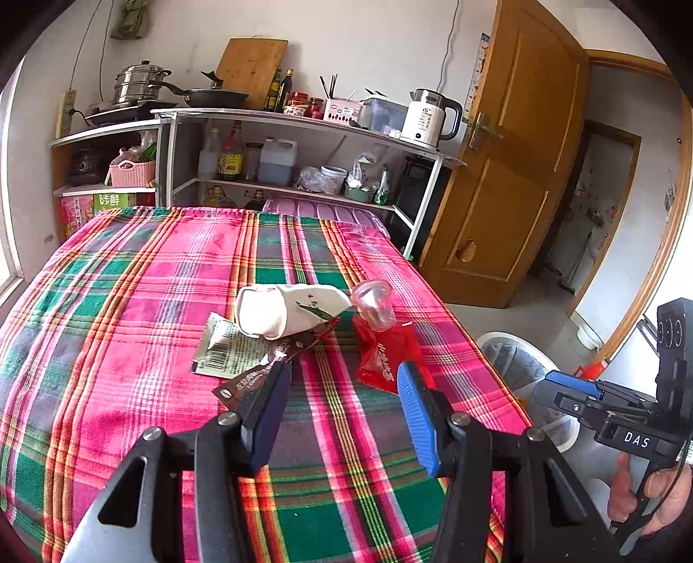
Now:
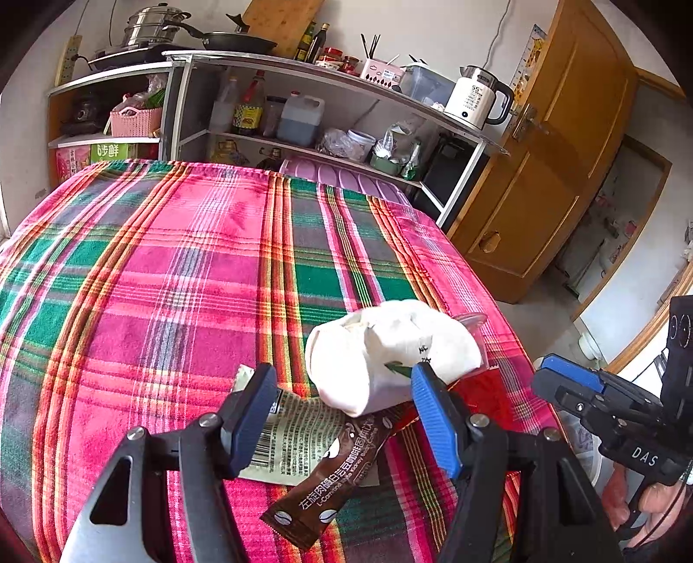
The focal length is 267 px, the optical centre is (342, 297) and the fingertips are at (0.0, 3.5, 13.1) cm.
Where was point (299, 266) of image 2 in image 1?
[258, 269]
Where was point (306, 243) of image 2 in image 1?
[265, 255]
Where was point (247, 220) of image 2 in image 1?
[224, 244]
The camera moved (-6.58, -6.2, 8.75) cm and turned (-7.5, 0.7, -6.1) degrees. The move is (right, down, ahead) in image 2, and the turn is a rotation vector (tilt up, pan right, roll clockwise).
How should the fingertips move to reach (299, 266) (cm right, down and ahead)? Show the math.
Same point in image 1: (258, 269)
Lens distortion: too large to triangulate
Depth by eye ≈ 22.5 cm
Right of the camera = (x - centre x) · depth / focal length = (299 - 342) · 22.5 / 267 = -3.6 cm
Down from the camera = (y - centre y) · depth / focal length = (266 - 297) · 22.5 / 267 = -2.6 cm
From the fingertips = (right, down, depth) - fingertips = (-3.6, -2.6, 22.5) - (0.0, 3.5, 13.1) = (-3.6, -6.1, 9.4) cm
Would the fingertips close on that exact spot? no
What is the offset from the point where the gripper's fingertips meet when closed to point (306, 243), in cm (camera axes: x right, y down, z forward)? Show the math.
Same point in image 1: (265, 255)
Lens distortion: too large to triangulate
Depth by eye ≈ 25.1 cm
Right of the camera ≈ -3.5 cm
Down from the camera ≈ -5.2 cm
From the fingertips = (right, down, depth) - fingertips = (-3.5, -5.2, 25.1) - (0.0, 3.5, 13.1) = (-3.5, -8.7, 12.0) cm
Would the fingertips close on that exact spot? no
